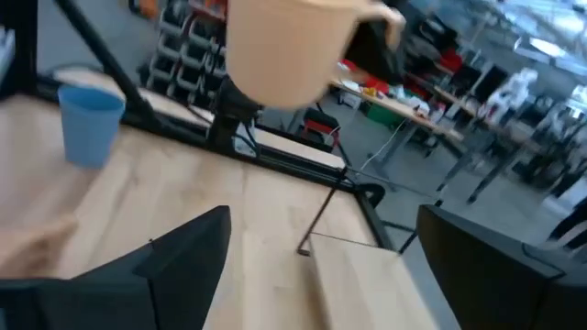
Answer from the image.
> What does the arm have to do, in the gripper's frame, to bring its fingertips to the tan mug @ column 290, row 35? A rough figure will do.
left: 1 cm, up: 7 cm and forward: 10 cm
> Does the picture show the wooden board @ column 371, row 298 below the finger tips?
yes
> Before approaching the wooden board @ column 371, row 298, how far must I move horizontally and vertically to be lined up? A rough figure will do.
right: 10 cm and down: 28 cm
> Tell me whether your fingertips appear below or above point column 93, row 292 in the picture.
above
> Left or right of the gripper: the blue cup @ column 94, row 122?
left
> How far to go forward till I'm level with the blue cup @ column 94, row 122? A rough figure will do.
approximately 31 cm
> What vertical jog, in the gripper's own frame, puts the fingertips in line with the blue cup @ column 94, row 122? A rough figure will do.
down: 3 cm
